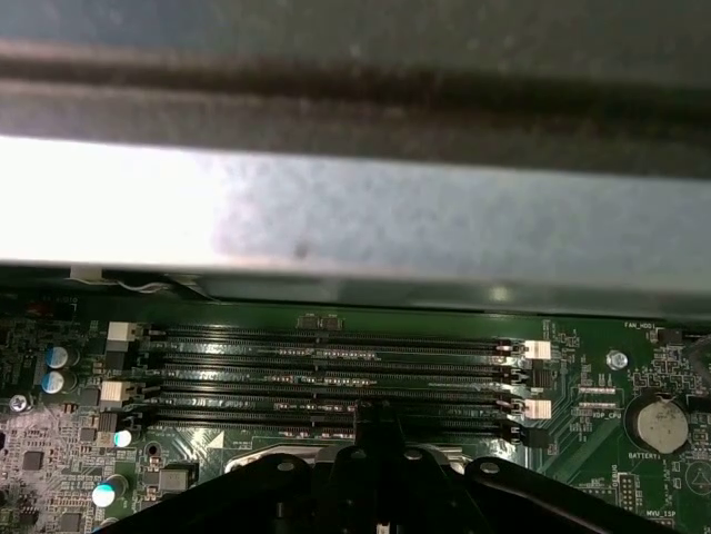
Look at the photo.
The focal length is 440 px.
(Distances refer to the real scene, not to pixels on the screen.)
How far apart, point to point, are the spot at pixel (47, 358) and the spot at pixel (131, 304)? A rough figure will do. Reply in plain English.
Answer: Straight-line distance, the spot at pixel (47, 358) to the spot at pixel (131, 304): 34 mm.
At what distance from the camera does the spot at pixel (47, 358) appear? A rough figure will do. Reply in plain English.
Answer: From the look of it, the spot at pixel (47, 358) is 160 mm from the camera.
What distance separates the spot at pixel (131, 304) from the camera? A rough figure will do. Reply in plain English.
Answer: Seen from the camera, the spot at pixel (131, 304) lies at a depth of 172 mm.
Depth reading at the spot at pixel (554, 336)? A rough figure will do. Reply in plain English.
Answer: From the viewpoint of this photo, the spot at pixel (554, 336) is 178 mm away.
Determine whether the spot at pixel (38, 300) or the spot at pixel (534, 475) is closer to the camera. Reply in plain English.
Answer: Of the spot at pixel (534, 475) and the spot at pixel (38, 300), the one nearer the lens is the spot at pixel (534, 475).
